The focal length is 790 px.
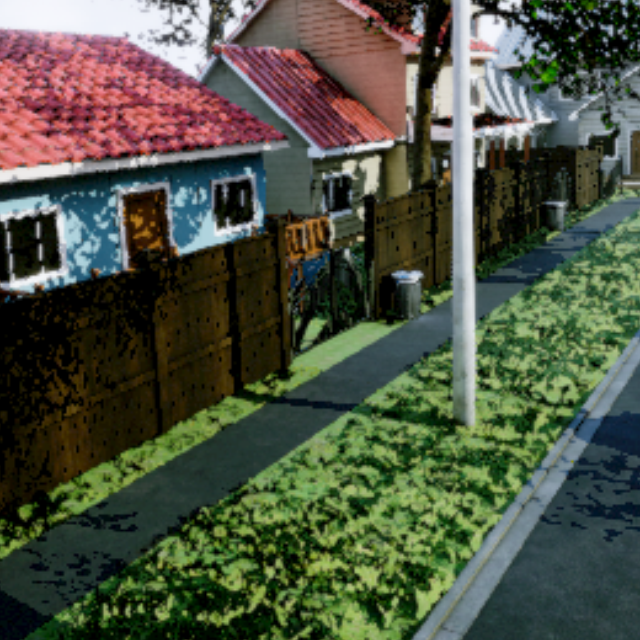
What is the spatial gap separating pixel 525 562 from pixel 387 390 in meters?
4.86

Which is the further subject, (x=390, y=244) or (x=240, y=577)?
(x=390, y=244)

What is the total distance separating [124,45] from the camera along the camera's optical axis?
71.6 ft

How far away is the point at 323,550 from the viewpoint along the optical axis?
26.9 feet

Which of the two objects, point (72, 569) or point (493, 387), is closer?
point (72, 569)

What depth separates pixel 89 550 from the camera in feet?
26.5

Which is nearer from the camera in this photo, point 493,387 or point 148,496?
point 148,496

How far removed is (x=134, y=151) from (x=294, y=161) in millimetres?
9018

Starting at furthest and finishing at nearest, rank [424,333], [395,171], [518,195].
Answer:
[395,171] → [518,195] → [424,333]

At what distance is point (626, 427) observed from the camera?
1156cm

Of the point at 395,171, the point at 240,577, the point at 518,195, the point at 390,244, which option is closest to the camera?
the point at 240,577

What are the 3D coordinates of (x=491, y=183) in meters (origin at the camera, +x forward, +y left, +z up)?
(22.93, -4.57, 3.86)

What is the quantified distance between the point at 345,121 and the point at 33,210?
13849mm

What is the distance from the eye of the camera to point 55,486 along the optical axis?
30.5 ft

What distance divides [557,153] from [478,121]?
276 inches

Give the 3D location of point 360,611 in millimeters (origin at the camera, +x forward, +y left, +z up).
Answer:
(7164, -296, -2543)

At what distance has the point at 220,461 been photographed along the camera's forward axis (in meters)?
10.2

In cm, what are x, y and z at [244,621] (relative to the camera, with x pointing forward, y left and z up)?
(707, 71, -266)

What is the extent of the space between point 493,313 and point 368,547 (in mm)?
9907

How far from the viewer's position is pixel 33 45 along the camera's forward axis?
18.6 m

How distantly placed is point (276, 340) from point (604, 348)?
5.91 metres

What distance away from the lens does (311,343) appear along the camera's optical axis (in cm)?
1540

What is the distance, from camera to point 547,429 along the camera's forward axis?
37.7 feet
